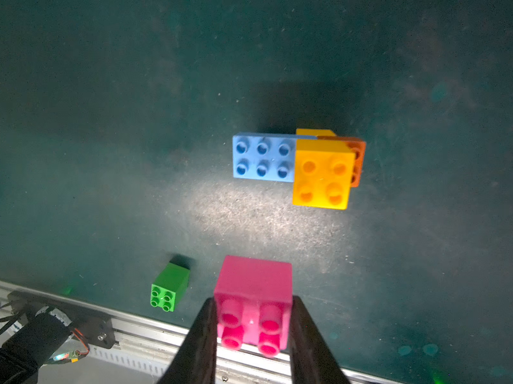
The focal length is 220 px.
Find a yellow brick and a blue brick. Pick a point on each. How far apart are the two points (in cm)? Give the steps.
Yellow brick: at (324, 157), depth ~ 11.9 cm
Blue brick: at (262, 152), depth ~ 16.3 cm
Difference across the image ~ 3.2 cm
Depth difference = 16.3 - 11.9 = 4.4 cm
Straight-line distance = sqrt(difference across the image**2 + depth difference**2) = sqrt(3.2**2 + 4.4**2) = 5.4 cm
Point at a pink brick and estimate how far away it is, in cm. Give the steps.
Location: (254, 283)
Edge pixels: (216, 301), (290, 311)
Size in the image = sqrt((290 - 216)**2 + (311 - 301)**2) = 75 px
Actual size ~ 3.0 cm
Depth = focal length * actual size / size in the image = 220 * 3.0 / 75 = 8.8 cm
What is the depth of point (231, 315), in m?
0.091
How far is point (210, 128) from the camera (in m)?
0.228
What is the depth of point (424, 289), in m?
0.235
